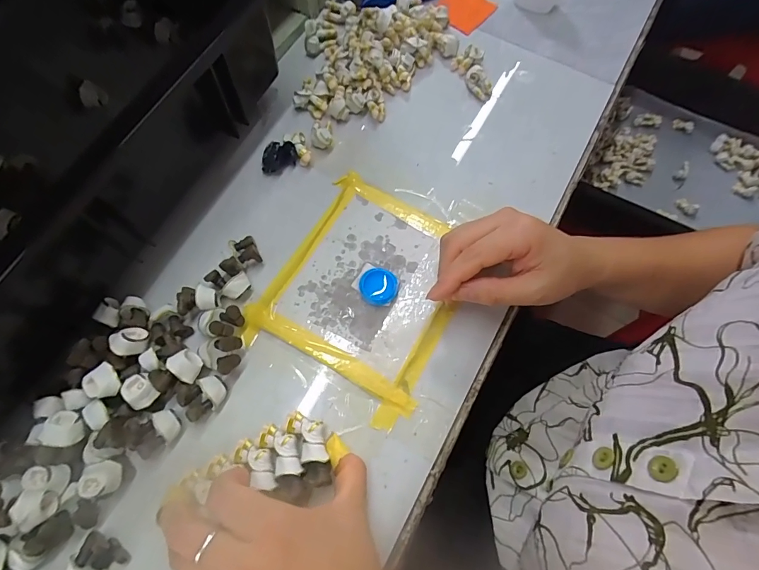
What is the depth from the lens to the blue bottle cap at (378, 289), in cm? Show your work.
Opposite edges: (358, 286), (398, 286)
True size parallel to the image plane: about 3.2 cm
Apparent size = 398 - 358 = 40 px
Focal length: about 400 px
Distance = focal length * true size / apparent size = 400 * 3.2 / 40 = 32.0 cm
